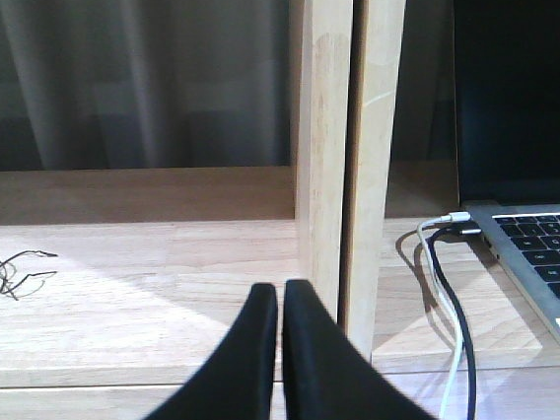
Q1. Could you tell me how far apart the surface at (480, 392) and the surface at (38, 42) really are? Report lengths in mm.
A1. About 567 mm, straight-line.

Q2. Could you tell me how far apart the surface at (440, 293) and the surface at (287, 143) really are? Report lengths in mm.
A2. About 338 mm, straight-line.

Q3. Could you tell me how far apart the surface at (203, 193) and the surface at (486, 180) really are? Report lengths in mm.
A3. About 279 mm, straight-line.

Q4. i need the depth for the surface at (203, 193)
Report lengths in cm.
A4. Close to 51.2 cm.

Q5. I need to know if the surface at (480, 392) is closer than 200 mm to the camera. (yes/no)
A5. no

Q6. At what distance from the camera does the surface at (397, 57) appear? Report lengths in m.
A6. Somewhere near 0.225 m.

